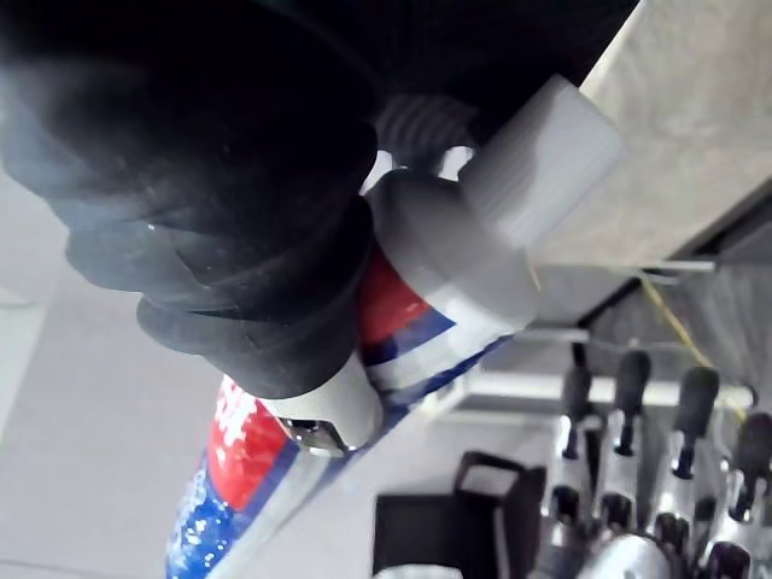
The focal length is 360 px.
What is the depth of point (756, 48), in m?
0.195
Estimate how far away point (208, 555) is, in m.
0.158
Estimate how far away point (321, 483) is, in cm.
12.5
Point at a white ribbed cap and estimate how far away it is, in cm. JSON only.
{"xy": [548, 157], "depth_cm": 6.5}
